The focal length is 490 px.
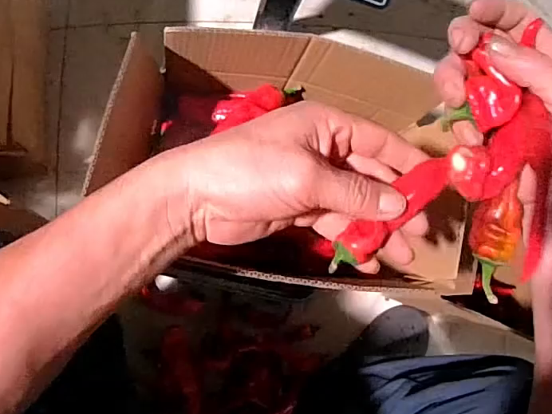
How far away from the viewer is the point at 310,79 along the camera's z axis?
502 mm

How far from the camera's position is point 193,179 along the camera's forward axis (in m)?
0.253

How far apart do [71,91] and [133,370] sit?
466 mm

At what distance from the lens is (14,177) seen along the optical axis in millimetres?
609

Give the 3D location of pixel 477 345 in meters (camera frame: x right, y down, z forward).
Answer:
(0.367, 0.242, 0.803)

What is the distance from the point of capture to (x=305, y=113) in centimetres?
26.8

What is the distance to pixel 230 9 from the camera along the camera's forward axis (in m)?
0.821

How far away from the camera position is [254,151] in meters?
0.251

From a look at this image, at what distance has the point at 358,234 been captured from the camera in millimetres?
276

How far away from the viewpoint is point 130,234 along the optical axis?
25.7 centimetres

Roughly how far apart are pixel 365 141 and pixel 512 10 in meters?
0.122

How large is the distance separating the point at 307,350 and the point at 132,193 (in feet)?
1.814

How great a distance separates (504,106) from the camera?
0.247 metres

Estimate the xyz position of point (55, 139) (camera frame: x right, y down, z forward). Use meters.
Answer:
(-0.355, -0.114, 0.733)

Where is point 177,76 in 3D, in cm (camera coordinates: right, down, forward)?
(-10.2, -13.9, 49.7)
